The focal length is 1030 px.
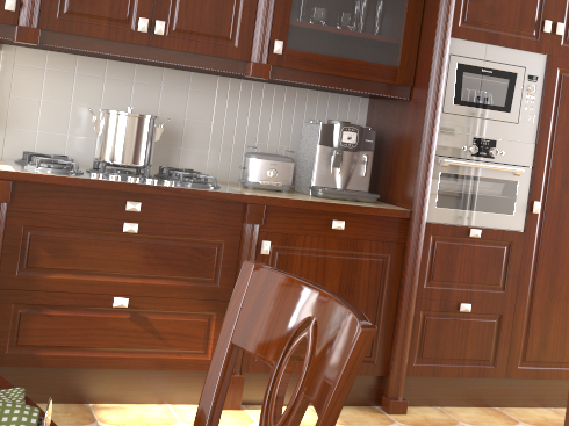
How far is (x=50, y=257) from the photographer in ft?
12.2

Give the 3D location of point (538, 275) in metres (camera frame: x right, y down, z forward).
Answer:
(1.09, 0.27, 4.36)

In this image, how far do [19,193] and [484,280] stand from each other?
6.19 ft

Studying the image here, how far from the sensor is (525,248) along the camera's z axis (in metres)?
4.32

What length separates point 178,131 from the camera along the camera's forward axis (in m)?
4.38

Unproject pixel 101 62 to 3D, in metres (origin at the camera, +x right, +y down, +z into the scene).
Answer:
(-0.74, -0.62, 4.24)

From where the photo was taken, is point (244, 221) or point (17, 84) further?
point (17, 84)

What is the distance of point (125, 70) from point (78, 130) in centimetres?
31

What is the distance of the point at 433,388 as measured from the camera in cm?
428

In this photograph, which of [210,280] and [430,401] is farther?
[430,401]

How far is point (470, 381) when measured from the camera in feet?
14.2

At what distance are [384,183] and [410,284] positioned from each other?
51cm

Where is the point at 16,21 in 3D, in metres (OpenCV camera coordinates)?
(-0.93, -0.67, 3.68)

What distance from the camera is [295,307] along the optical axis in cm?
105

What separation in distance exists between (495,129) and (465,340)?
2.93 feet

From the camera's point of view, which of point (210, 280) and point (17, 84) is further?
point (17, 84)

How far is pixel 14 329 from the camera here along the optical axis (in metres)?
3.71

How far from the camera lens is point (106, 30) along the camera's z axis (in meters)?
3.78

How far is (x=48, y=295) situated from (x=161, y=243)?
1.41ft

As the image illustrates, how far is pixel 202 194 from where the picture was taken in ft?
12.5

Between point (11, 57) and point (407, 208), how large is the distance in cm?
167
